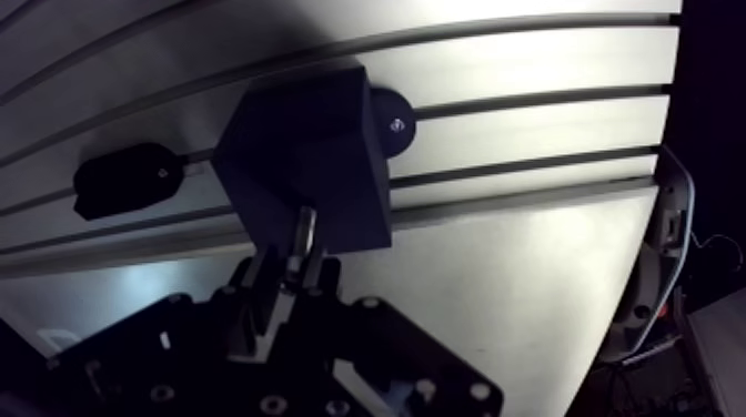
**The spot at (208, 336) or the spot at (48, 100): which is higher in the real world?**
It's the spot at (208, 336).

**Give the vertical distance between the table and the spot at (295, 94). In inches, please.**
Its height is 0.8 in.

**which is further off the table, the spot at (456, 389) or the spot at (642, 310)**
The spot at (456, 389) is higher.

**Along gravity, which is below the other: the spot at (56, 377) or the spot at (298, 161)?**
It's the spot at (298, 161).

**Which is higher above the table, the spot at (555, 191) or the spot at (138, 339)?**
The spot at (138, 339) is higher.

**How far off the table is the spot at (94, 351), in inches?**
Its height is 7.2 in.

